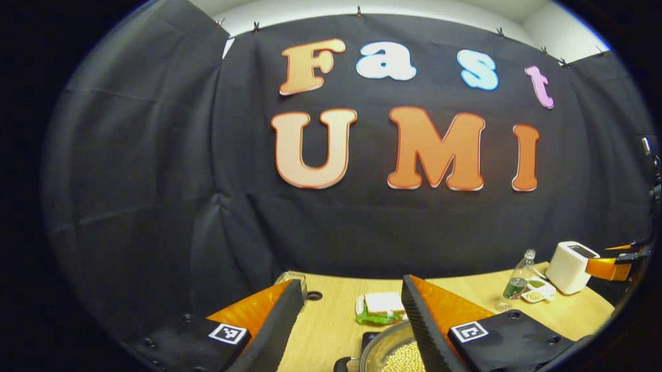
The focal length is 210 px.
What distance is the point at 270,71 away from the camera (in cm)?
75.5

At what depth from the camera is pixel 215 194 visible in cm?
74.4

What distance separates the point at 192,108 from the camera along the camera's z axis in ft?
2.056

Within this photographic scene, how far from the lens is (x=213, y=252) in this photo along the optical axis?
669 millimetres

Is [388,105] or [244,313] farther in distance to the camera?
[388,105]

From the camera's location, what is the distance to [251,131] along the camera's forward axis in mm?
806

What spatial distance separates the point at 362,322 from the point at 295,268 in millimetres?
462

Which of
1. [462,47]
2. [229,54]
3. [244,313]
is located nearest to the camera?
[244,313]

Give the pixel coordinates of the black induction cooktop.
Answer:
[367, 342]

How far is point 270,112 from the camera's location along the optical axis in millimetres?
778

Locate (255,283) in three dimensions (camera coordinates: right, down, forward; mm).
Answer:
(-342, 490, 788)

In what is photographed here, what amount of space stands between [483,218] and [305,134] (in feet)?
2.478

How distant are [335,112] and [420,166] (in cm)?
36.7

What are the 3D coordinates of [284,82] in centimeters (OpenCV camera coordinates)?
(-20.0, -48.3, 74.6)

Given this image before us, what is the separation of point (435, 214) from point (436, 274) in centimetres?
28.8

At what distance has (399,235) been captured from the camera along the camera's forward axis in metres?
0.696

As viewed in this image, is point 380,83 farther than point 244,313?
Yes

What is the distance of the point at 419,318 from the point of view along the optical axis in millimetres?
77
